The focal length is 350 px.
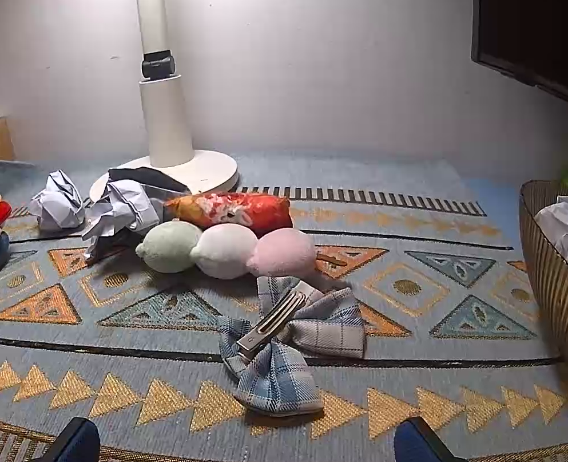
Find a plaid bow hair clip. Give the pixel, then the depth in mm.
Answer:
(287,343), 171 mm

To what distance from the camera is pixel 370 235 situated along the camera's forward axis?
0.908 ft

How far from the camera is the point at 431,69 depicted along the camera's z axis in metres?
0.371

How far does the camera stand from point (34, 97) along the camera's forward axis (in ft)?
1.264

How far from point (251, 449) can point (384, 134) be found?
38.5cm

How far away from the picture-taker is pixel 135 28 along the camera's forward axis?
1.169 feet

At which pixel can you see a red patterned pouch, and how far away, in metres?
(230, 211), 0.233 metres

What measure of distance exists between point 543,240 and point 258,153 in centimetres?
34.0

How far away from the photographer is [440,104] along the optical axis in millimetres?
391

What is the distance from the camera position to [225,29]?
36.3 cm

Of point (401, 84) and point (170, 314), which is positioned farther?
point (401, 84)

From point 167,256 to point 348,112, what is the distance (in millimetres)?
295

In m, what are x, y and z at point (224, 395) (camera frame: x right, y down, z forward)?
(-0.027, 0.075, 0.148)

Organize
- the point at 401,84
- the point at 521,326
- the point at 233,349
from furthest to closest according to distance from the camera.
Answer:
the point at 401,84
the point at 521,326
the point at 233,349

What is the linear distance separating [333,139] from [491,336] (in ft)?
0.987

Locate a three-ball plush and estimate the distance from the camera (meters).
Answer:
(224, 251), 0.206 meters

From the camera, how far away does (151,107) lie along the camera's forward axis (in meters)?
0.336

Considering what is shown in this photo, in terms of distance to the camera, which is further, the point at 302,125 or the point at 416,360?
the point at 302,125

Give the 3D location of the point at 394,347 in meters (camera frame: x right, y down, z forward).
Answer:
(0.061, 0.060, 0.176)

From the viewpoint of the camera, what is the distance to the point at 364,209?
315mm
